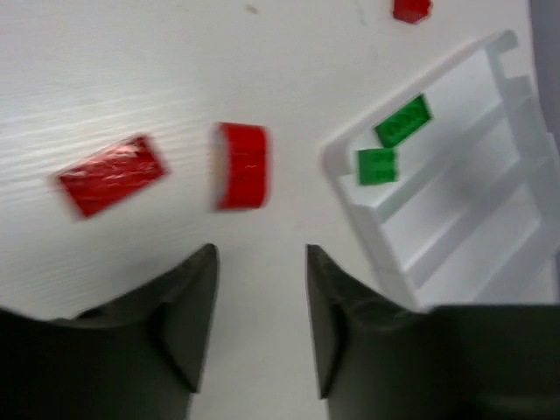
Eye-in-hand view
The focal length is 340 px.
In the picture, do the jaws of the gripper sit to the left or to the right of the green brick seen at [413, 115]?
Left
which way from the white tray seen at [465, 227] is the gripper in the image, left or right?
Left
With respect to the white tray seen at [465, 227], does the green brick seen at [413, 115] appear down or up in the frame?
Up
